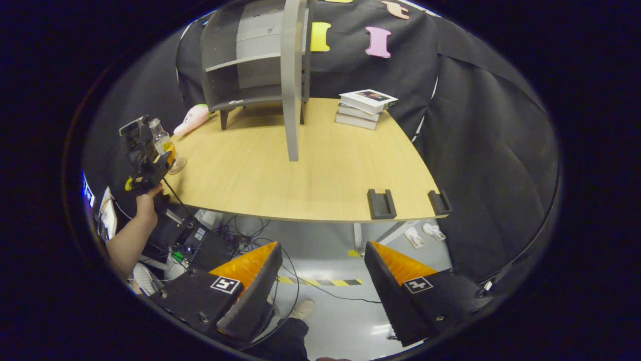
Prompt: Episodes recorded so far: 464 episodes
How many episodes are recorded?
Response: 464 episodes

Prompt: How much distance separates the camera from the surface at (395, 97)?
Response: ~76.1 cm.

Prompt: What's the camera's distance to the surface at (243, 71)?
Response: ~50.5 cm.

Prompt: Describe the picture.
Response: A fisheye view shows a light wooden table with a grey shelf unit and a stack of white boxes or books on it, black curtains behind, two orange-and-black gripper jaws in front, and a person's arm at the left holding a device.

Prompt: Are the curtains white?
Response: No, they're black.

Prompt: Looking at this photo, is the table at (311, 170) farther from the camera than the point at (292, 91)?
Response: Yep.

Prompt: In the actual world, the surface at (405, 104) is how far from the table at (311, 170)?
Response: ~86.9 cm.

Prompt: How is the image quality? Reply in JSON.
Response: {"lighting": "adequate indoor light", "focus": "fairly clear", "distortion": "strong fisheye", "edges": "dark vignette"}

